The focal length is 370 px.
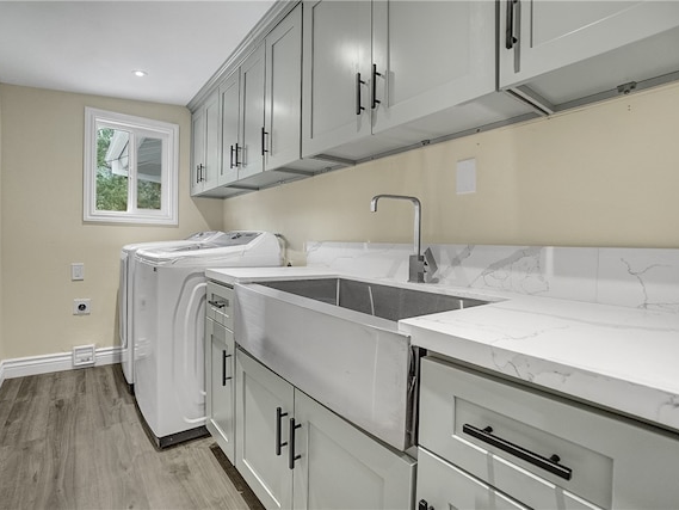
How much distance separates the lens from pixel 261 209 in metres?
2.85

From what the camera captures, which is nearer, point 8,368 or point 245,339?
point 245,339

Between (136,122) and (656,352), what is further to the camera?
(136,122)

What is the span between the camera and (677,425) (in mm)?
428

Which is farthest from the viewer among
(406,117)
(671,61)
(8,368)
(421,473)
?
(8,368)

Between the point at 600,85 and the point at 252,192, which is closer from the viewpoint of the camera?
the point at 600,85

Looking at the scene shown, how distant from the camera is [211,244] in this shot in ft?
8.27

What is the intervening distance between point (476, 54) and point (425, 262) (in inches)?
28.1

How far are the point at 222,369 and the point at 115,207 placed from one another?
2.39 meters

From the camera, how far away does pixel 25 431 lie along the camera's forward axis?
2.03m

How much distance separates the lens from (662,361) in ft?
1.72

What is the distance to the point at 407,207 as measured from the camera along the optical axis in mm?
1616

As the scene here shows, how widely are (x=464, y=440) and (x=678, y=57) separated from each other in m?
0.95

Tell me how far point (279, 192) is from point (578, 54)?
6.60 feet

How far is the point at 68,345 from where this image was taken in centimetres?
303

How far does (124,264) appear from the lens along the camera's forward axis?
2.73 meters

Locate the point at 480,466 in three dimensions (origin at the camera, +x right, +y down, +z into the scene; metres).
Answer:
(0.24, 0.35, 0.62)

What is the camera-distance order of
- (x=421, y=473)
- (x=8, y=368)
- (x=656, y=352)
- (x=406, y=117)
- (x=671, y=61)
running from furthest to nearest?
(x=8, y=368) > (x=406, y=117) > (x=671, y=61) > (x=421, y=473) > (x=656, y=352)

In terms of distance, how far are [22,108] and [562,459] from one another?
3.89 m

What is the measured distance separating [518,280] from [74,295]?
338 centimetres

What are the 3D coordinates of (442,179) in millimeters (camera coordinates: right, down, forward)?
(406, -299, 1470)

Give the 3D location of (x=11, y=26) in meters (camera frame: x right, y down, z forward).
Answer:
(-1.86, -1.29, 2.05)

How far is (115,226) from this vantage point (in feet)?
10.5
